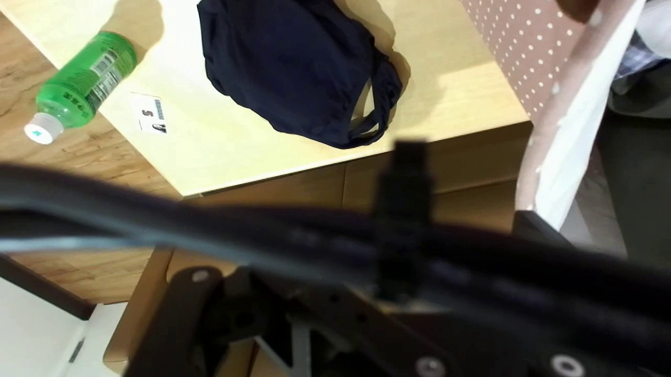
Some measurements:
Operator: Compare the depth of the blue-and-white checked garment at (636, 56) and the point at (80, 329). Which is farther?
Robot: The point at (80, 329)
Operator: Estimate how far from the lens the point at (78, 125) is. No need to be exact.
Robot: About 51 cm
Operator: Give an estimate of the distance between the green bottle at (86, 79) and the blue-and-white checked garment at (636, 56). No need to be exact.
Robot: About 61 cm
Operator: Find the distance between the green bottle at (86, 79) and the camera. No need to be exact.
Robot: About 52 cm
